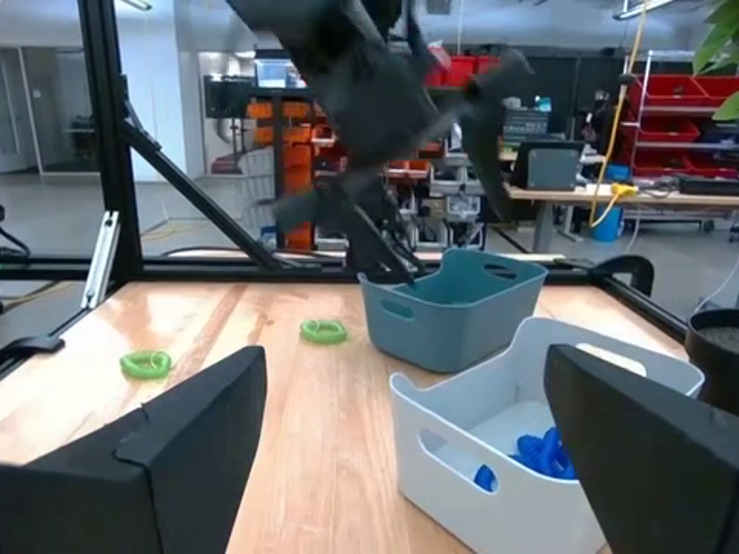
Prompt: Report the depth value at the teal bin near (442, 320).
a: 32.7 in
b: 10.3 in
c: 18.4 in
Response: c: 18.4 in

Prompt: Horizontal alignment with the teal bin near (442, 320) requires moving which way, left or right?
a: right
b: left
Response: a: right

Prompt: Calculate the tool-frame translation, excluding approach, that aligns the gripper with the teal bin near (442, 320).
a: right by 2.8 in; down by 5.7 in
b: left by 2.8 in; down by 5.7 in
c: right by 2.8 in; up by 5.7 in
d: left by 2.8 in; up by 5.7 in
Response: a: right by 2.8 in; down by 5.7 in

